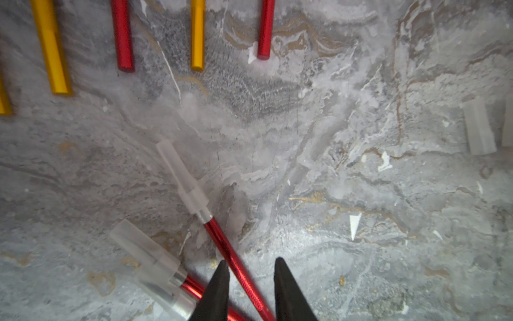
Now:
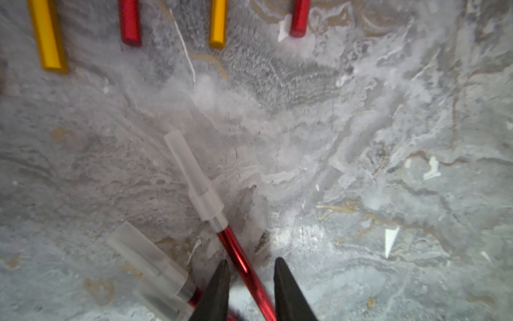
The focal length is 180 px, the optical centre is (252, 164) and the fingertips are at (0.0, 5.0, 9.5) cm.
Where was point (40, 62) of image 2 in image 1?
[50, 88]
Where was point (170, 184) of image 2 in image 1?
[162, 185]
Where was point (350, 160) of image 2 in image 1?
[314, 157]
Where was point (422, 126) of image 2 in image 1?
[373, 127]
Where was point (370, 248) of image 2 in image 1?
[338, 232]
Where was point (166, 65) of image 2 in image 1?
[155, 86]
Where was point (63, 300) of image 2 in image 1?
[69, 292]
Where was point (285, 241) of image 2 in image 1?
[264, 230]
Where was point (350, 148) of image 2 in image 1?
[314, 147]
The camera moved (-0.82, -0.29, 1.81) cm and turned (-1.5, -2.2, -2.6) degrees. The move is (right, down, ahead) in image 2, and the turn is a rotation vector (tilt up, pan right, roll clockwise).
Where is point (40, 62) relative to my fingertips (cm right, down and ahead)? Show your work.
Match in image 1: (50, 88)
Lens distortion: small
Without the rotation = (50, 88) rotated by (1.5, 2.2, 2.6) degrees = (66, 77)
Shift in x = 66 − 40 = 26 px
Pixels from centre = 66 − 252 = -186 px
Depth = (focal length × move right − pixels from centre × move ahead) / shift = (180 × (-0.82) − (-186) × 1.81) / 26 = (-147.6 − (-336.66)) / 26 = 189.06 / 26 = 7.3 cm
Right of the camera ≈ -8.6 cm
Down from the camera ≈ -3.9 cm
Offset = (right, down, depth) − fingertips = (-8.6, -3.9, 7.3) − (0.0, 5.0, 9.5) = (-8.6, -8.9, -2.2) cm
Between the fingers? no
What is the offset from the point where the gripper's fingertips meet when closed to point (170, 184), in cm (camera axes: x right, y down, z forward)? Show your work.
Match in image 1: (162, 185)
Lens distortion: small
Without the rotation = (162, 185) rotated by (1.5, 2.2, 2.6) degrees = (170, 176)
Shift in y = 176 − 184 = -8 px, too small to triangulate
Estimated depth ≈ 9.0 cm
Right of the camera = (x − centre x) × depth / focal length = (170 − 252) × 9.0 / 180 = -4.1 cm
Down from the camera = (y − centre y) × depth / focal length = (184 − 164) × 9.0 / 180 = 1.0 cm
Offset = (right, down, depth) − fingertips = (-4.1, 1.0, 9.0) − (0.0, 5.0, 9.5) = (-4.1, -4.0, -0.5) cm
Between the fingers? no
